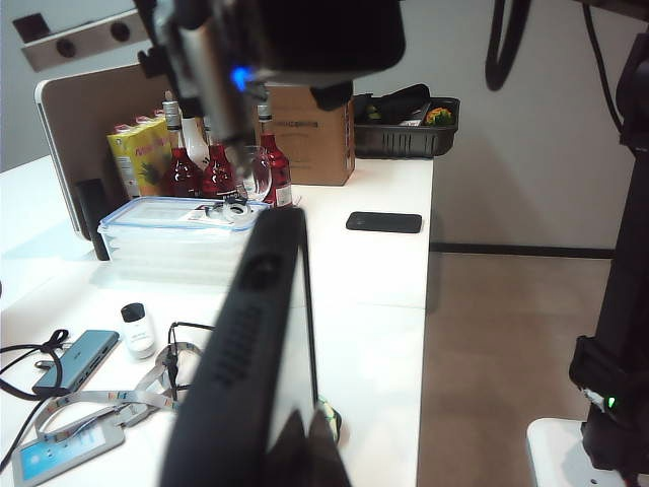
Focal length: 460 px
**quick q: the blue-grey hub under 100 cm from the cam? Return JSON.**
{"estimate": true}

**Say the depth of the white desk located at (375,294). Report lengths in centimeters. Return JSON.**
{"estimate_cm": 77.7}

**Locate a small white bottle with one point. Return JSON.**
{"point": [137, 329]}

